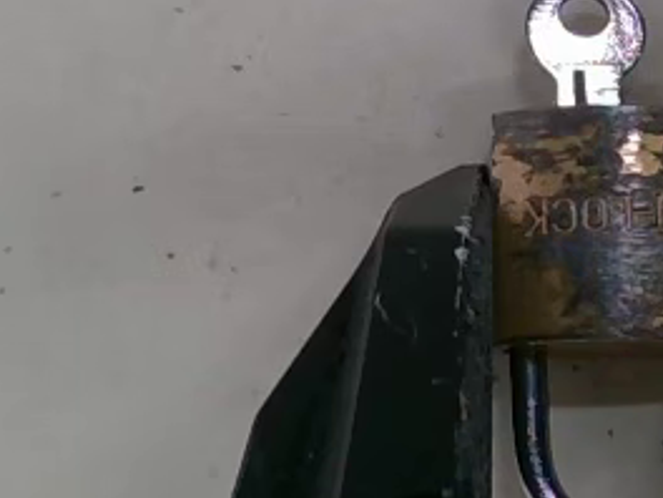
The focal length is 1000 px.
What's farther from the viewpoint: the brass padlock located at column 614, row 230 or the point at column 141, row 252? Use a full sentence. Comparing how far the brass padlock located at column 614, row 230 and the point at column 141, row 252 are from the camera, the farther is the point at column 141, row 252.
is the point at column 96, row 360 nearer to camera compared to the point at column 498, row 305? No
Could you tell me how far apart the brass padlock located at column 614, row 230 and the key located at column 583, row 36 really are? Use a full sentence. Between the brass padlock located at column 614, row 230 and the key located at column 583, row 36, the distance is 26 millimeters.
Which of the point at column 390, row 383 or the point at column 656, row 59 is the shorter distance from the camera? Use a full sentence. From the camera's viewpoint, the closer of the point at column 390, row 383 and the point at column 656, row 59 is the point at column 390, row 383.
